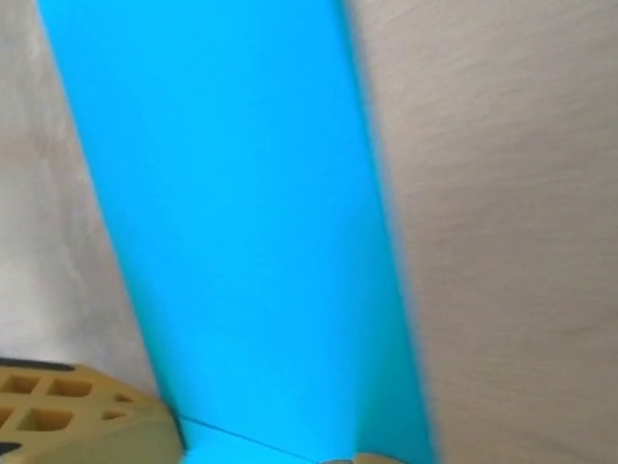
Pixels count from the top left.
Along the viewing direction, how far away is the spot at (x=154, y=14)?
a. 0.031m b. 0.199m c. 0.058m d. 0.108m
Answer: d.
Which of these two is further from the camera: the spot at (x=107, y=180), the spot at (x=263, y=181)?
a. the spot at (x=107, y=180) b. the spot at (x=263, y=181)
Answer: a.
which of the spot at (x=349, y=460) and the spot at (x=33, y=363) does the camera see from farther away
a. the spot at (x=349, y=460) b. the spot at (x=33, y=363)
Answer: b.
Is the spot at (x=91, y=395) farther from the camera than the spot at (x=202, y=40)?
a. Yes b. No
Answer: a.
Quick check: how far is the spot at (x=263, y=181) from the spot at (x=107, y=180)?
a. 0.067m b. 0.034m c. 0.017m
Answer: a.
